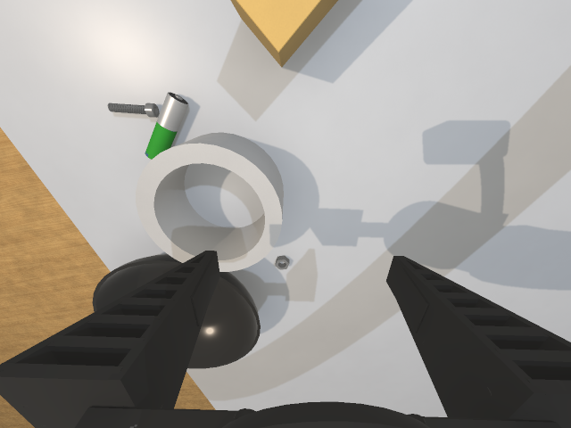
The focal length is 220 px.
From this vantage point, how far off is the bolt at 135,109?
15.6 cm.
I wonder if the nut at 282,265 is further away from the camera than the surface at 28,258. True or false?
False.
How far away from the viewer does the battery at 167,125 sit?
15.5 cm.
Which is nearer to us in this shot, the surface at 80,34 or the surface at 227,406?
The surface at 80,34.
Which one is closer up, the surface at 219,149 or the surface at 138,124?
The surface at 219,149.
